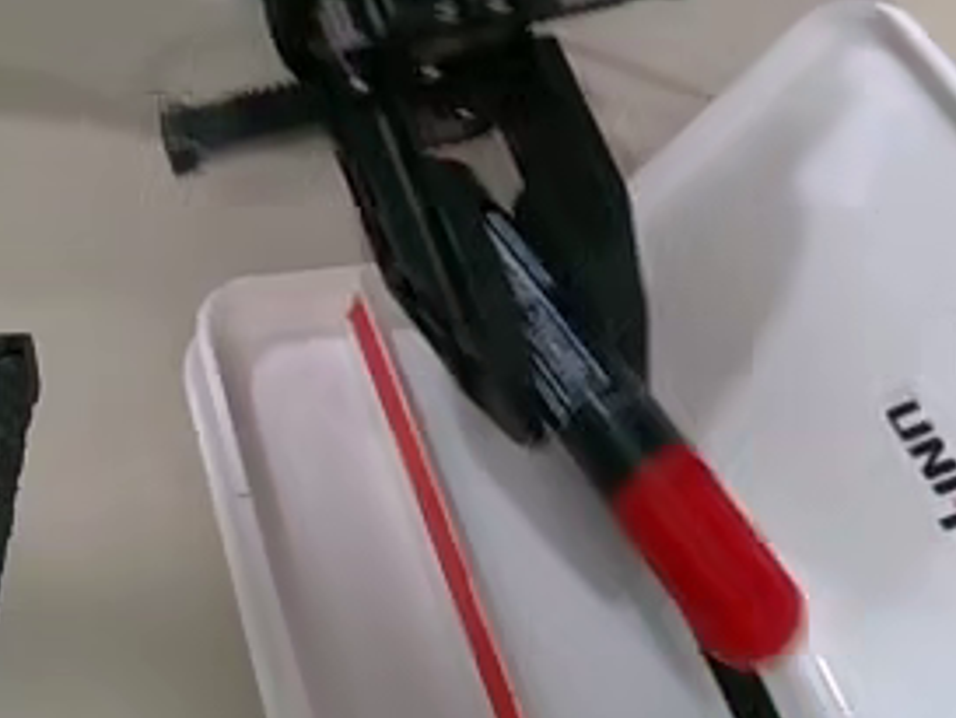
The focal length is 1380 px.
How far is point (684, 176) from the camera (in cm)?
28.0
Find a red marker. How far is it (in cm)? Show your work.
Pixel: (684, 523)
Endpoints: (500, 261), (775, 654)
Span in pixels = √((775 − 500)² + (654 − 261)²) = 480 px
Actual span ≈ 7.8 cm
Distance from the camera = focal length × actual span ÷ span in pixels = 1380 × 7.8 ÷ 480 = 22.4 cm
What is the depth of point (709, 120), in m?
0.279
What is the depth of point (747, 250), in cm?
26.9
